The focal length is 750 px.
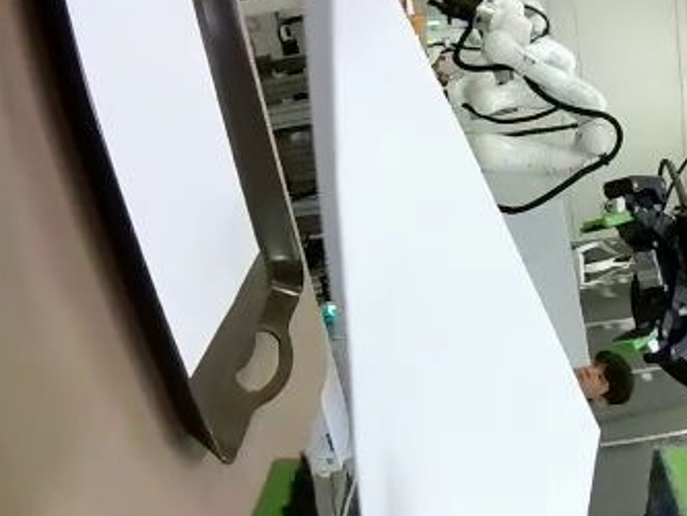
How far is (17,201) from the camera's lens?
1.217 feet

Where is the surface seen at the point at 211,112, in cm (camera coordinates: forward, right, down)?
(62.3, -11.4, -12.3)

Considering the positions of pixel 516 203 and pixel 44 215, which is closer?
pixel 44 215

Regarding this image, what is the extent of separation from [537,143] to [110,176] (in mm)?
1969

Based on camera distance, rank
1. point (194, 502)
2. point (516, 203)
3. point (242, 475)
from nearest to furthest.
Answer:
1. point (194, 502)
2. point (242, 475)
3. point (516, 203)

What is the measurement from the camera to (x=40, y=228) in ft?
1.276

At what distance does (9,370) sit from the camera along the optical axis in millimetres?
347

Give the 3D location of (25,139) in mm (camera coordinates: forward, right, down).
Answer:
(380, -175, -63)

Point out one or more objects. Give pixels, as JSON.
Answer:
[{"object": "sheet", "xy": [459, 422]}]

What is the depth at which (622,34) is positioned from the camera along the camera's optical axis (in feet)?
15.476

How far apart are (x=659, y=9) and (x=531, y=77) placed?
10.466 ft

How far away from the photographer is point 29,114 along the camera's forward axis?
0.387 metres

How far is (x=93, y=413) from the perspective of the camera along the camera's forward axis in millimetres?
415

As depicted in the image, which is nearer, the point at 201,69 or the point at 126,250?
the point at 126,250

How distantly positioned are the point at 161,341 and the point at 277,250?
0.267 m

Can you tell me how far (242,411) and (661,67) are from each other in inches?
194.60

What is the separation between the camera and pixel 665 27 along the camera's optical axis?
462.1cm

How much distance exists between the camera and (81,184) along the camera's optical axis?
0.434 meters
